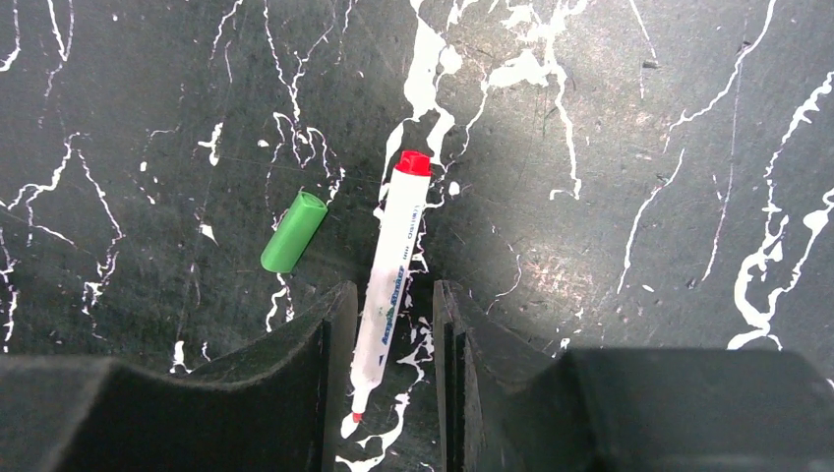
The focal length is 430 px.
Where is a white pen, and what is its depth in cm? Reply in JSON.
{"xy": [412, 171], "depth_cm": 14.4}
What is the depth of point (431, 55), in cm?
14.3
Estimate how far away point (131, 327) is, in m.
0.182
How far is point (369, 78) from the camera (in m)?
0.147
